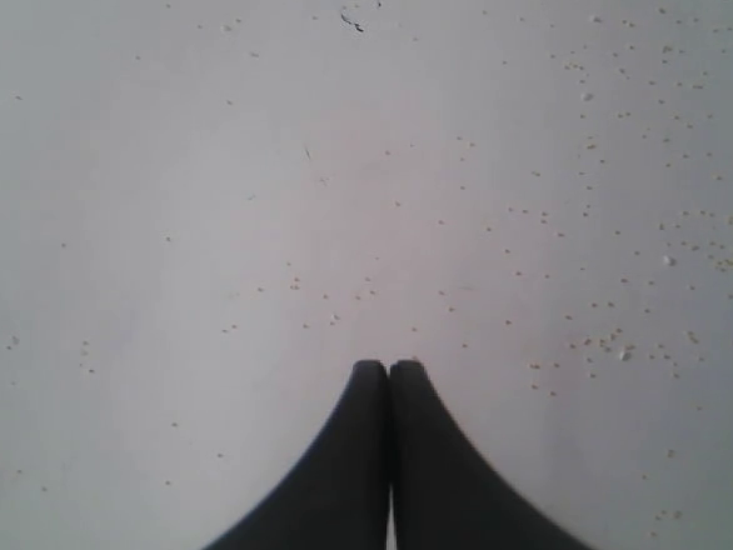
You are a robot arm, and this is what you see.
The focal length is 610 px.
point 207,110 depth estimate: 31.0 cm
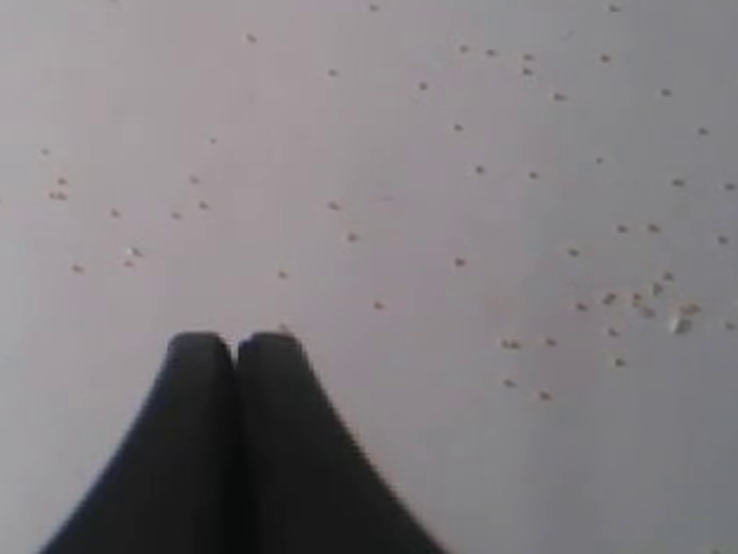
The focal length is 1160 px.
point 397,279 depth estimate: 29.8 cm
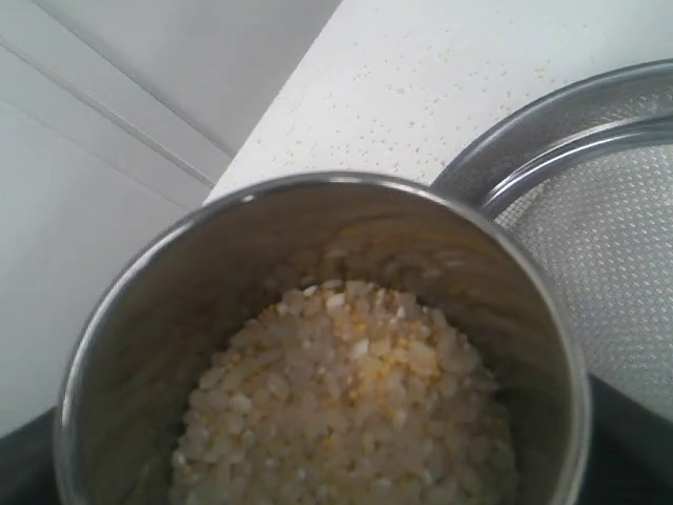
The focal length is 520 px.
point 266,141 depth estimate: 41.1 cm
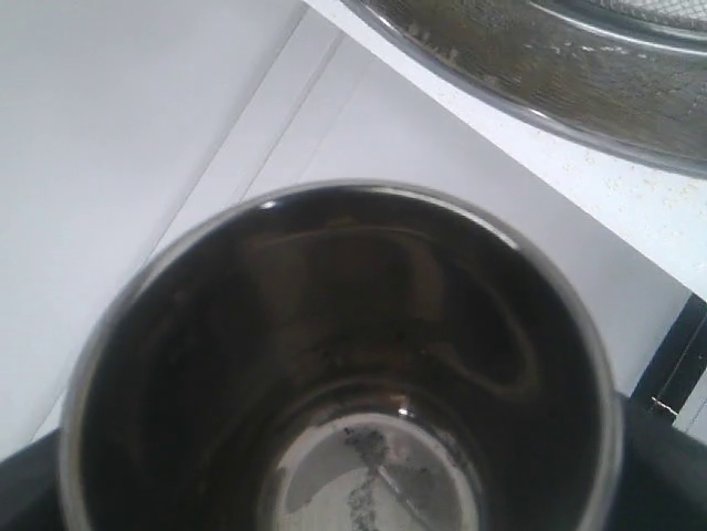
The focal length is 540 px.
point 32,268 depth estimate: 76.6 cm
